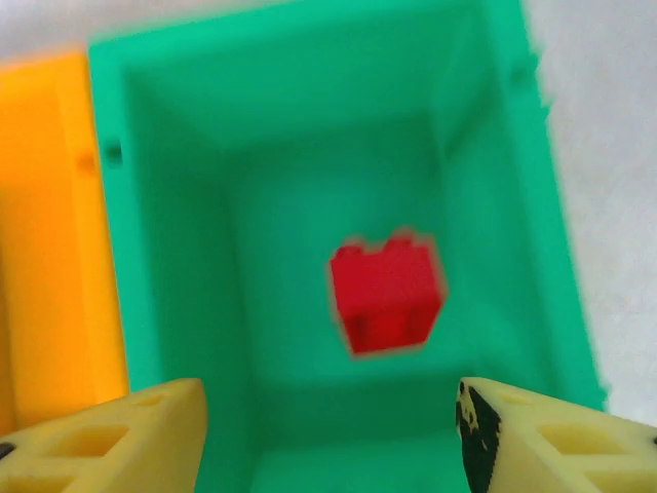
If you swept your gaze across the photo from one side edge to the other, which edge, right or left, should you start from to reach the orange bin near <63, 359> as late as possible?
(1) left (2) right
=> 2
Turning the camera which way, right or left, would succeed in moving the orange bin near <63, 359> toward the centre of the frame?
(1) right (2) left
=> 2
